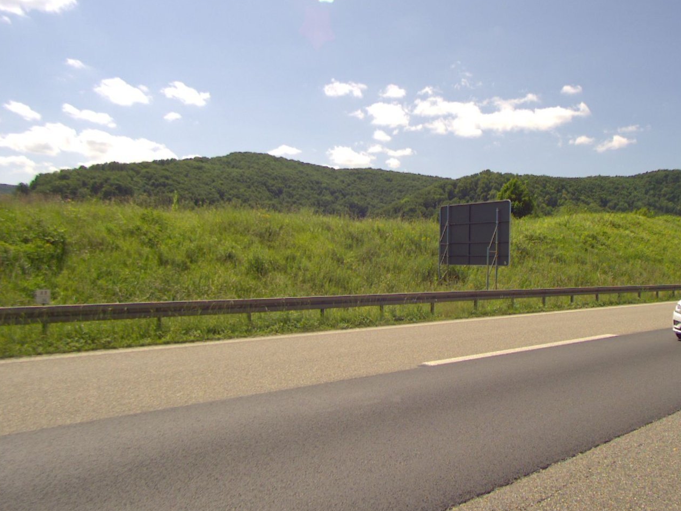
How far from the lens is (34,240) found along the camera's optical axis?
14.1 metres

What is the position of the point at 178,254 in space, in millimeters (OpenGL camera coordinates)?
(-4760, 23, -16302)

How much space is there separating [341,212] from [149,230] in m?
8.14

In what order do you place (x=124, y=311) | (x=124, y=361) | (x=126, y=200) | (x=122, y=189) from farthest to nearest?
(x=122, y=189) → (x=126, y=200) → (x=124, y=311) → (x=124, y=361)

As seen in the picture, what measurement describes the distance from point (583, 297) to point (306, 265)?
37.7ft

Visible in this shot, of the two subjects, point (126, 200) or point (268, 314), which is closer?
point (268, 314)

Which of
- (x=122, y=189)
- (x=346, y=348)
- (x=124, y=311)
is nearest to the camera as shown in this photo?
(x=346, y=348)

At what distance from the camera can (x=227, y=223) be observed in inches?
757

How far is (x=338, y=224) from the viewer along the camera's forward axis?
22.5 m

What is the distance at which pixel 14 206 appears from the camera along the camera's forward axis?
15709 millimetres

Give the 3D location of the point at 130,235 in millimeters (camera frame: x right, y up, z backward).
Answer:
(-6181, 572, -16473)

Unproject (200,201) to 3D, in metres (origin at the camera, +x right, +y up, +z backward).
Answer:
(-5.29, 1.96, -20.90)

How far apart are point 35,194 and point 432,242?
14892mm

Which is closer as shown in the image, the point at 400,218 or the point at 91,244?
the point at 91,244

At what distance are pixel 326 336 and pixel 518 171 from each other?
150 ft

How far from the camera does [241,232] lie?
19.1 meters

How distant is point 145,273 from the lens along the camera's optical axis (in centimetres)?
1512

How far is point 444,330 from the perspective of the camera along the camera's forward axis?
12447 mm

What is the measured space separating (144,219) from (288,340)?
8.69m

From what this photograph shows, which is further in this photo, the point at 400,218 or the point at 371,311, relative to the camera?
the point at 400,218

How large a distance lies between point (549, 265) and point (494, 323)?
44.0 feet

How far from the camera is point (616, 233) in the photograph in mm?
36240

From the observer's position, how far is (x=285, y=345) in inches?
404
